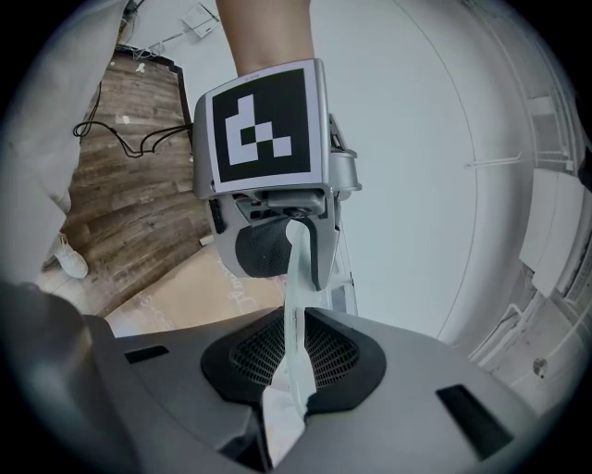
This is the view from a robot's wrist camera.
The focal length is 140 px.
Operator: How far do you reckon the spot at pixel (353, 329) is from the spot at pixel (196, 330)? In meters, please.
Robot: 0.073 m
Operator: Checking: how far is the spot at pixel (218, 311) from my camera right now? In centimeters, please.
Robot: 23.0 cm
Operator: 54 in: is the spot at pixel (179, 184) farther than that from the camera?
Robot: no
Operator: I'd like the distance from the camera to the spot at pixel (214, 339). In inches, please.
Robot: 1.8 in
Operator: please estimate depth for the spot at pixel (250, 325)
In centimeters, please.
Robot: 6.0 cm
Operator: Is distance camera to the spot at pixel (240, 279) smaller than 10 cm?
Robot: no
